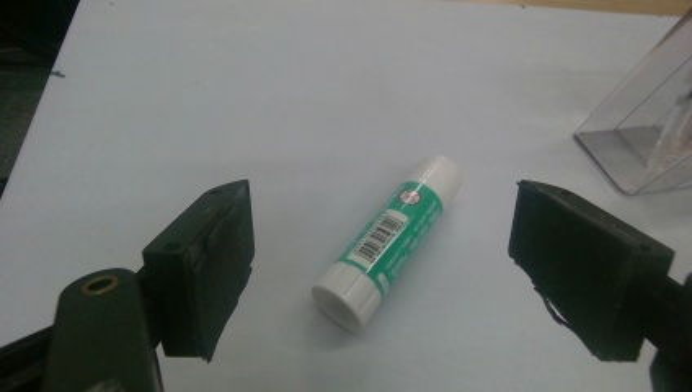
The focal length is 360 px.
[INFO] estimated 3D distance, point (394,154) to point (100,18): 225 mm
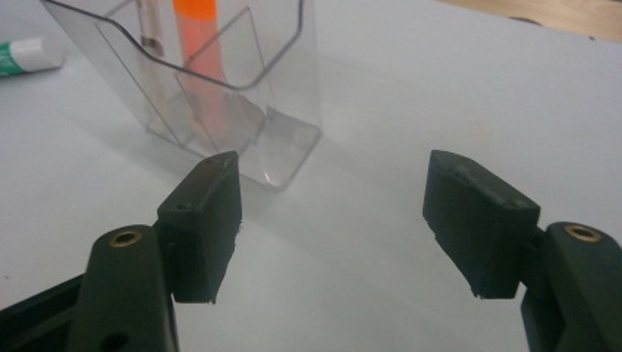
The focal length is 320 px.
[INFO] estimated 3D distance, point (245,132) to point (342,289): 94 mm
